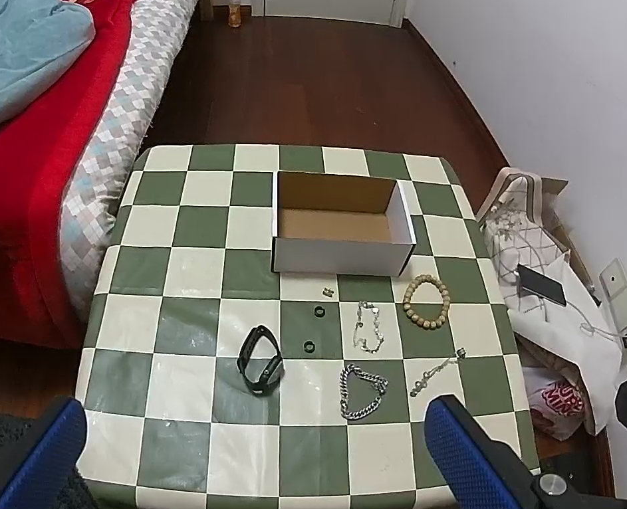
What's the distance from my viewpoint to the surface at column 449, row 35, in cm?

176.8 cm

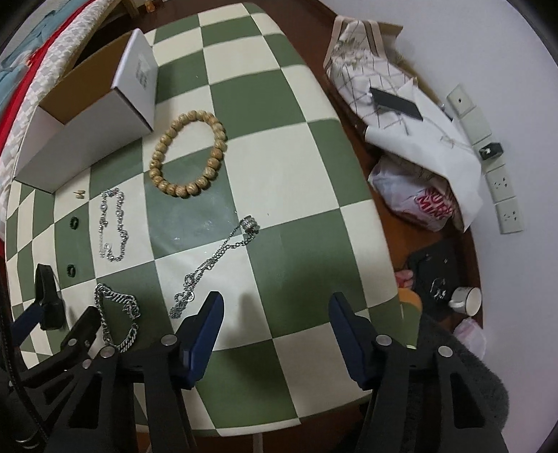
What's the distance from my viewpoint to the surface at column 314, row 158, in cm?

17.3 cm

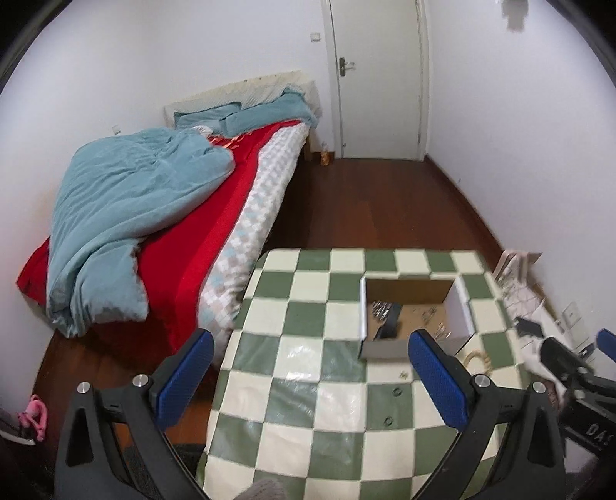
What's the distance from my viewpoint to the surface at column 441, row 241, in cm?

121.9 cm

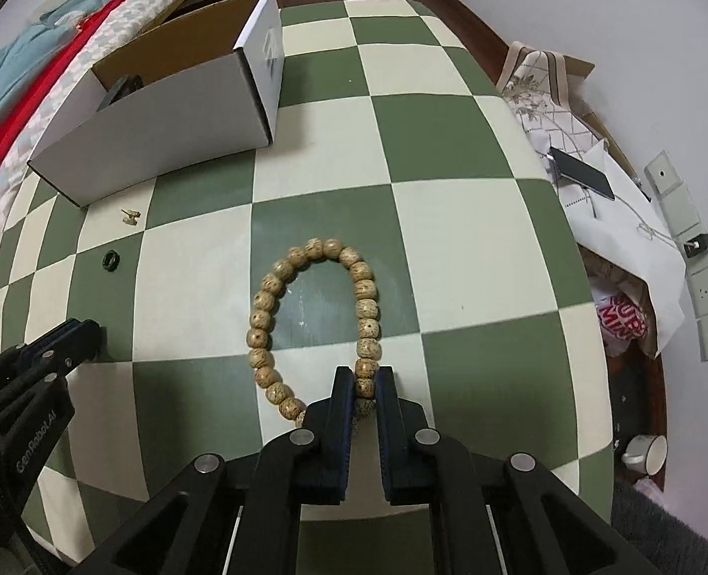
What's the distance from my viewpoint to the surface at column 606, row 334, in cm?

42.2 cm

